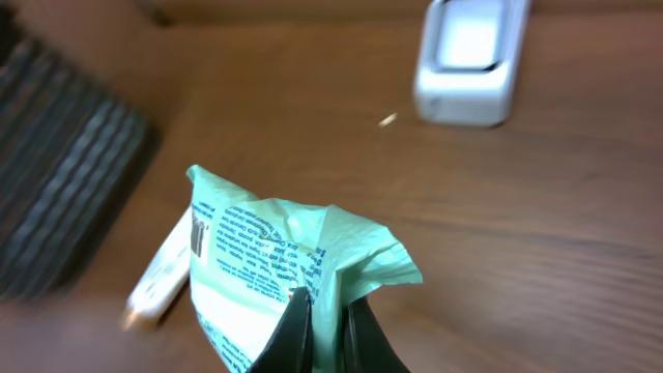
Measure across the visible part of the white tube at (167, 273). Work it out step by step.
Real size: about 5.5 cm
Opposite edges: (150, 263), (183, 284)
Apparent size = sqrt((183 - 150)^2 + (284 - 263)^2) = 39 px
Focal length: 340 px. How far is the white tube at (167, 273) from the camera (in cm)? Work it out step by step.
Depth = focal length * real size / apparent size = 340 * 5.5 / 39 = 47.9 cm
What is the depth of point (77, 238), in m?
0.537
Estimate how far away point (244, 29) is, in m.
0.654
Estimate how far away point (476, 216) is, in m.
0.341
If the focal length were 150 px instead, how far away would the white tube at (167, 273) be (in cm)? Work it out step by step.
Depth = focal length * real size / apparent size = 150 * 5.5 / 39 = 21.2 cm
